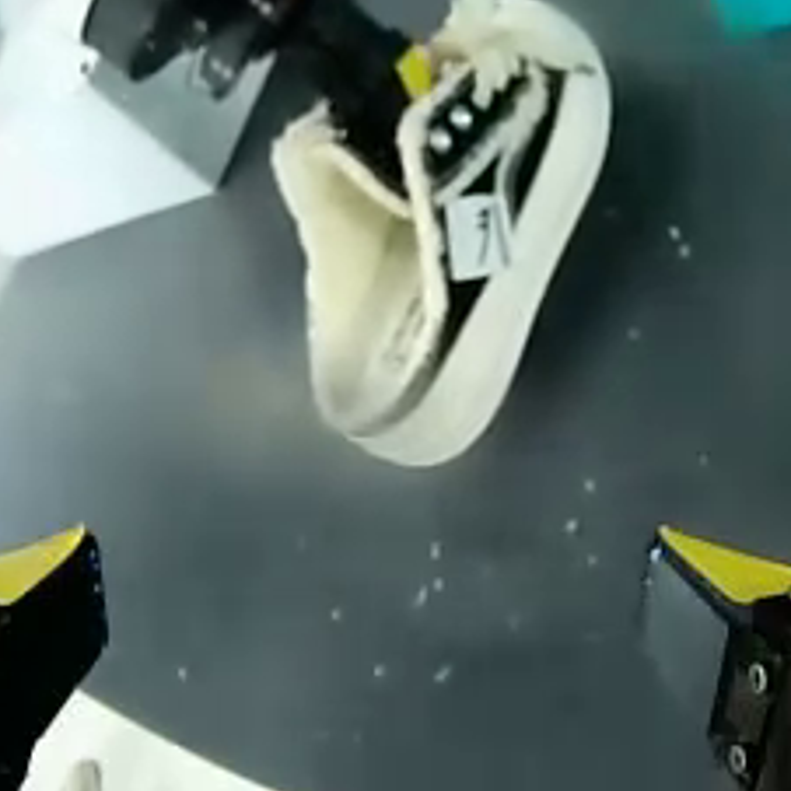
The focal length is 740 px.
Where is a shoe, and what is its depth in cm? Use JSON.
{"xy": [428, 246], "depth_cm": 30.1}
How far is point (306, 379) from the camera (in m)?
0.403
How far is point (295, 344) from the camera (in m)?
0.422
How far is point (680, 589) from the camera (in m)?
0.099
